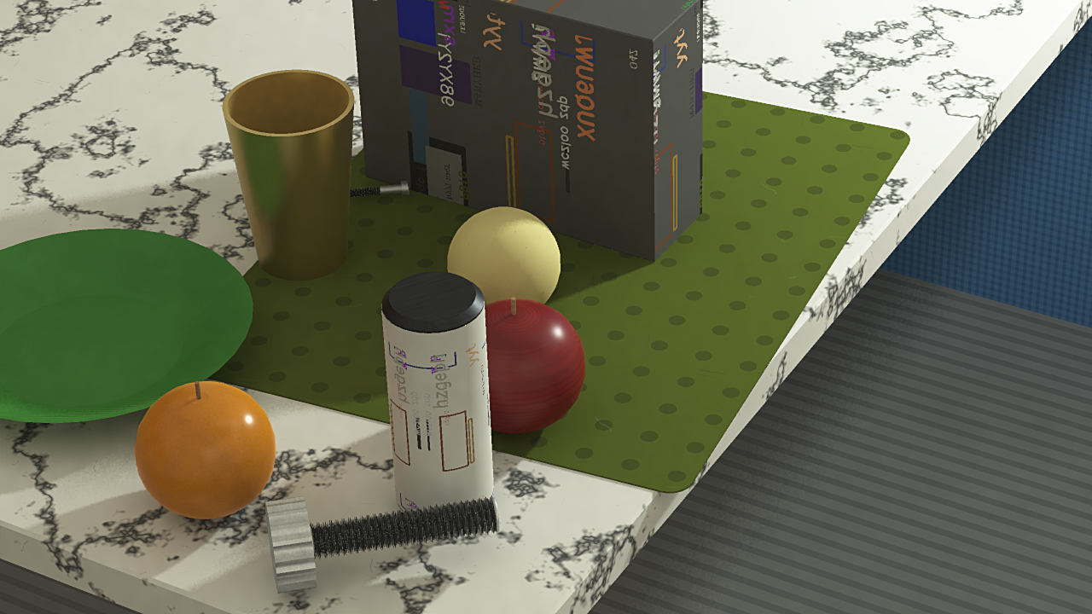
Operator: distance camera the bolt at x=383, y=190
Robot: Approx. 1.74 meters.
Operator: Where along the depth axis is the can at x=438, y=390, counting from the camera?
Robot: Approx. 1.41 meters.
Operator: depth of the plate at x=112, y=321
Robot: Approx. 1.63 meters.
